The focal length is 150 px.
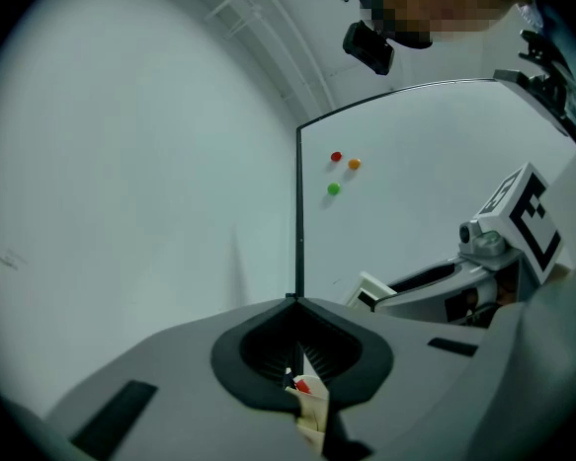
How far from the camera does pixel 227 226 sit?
65.4 centimetres

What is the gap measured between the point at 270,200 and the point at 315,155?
0.613m

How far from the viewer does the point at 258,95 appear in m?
1.106

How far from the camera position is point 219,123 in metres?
0.693

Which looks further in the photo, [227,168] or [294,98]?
[294,98]

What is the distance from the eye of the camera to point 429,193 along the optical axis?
207 mm

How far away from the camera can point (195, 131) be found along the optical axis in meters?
0.556

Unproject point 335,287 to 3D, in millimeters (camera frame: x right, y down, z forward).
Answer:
(87, 107, 259)

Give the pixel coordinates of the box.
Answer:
(309,402)

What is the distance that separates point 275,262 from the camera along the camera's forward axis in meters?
0.888

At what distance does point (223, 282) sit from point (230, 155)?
64.9 cm

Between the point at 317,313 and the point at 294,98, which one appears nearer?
the point at 317,313

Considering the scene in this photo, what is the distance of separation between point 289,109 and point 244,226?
1990 mm

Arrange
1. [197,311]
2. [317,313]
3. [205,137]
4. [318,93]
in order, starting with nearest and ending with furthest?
[317,313] < [197,311] < [205,137] < [318,93]

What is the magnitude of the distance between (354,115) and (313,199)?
31.3 centimetres

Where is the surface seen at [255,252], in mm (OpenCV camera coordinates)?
(-171, 114, 768)

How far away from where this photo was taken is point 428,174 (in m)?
0.214

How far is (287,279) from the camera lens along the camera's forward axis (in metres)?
0.950
